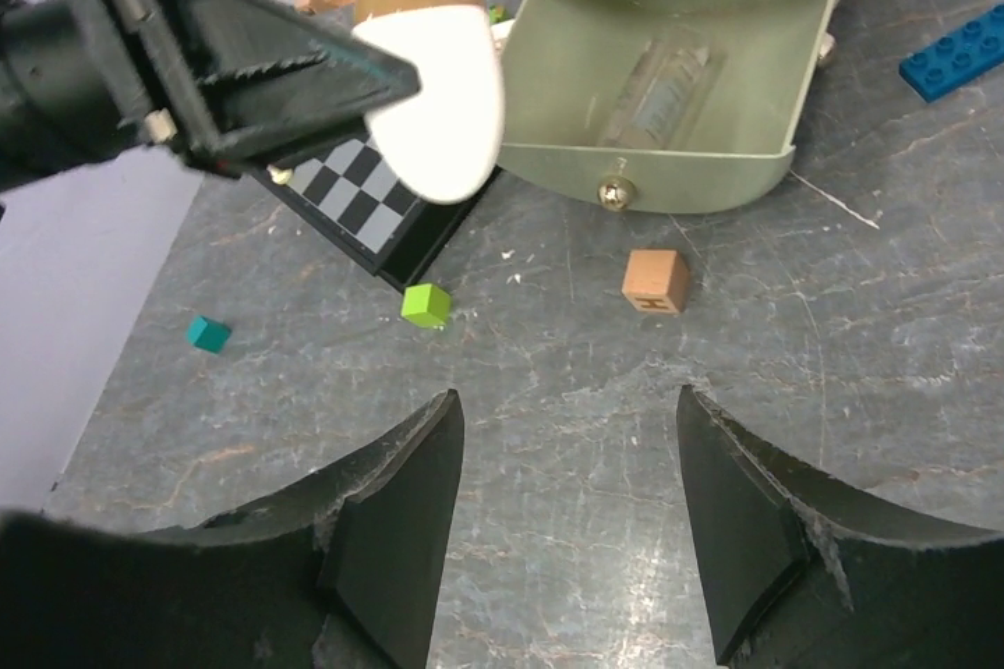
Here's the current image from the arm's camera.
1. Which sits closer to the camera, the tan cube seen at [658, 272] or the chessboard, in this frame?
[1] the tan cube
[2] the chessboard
1
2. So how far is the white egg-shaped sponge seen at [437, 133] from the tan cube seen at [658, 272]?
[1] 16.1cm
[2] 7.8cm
1
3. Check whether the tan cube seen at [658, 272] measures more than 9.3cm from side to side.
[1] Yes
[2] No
2
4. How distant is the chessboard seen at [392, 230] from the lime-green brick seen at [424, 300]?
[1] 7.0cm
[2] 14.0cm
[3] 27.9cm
1
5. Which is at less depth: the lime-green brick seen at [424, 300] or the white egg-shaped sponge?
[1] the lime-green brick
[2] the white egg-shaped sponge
2
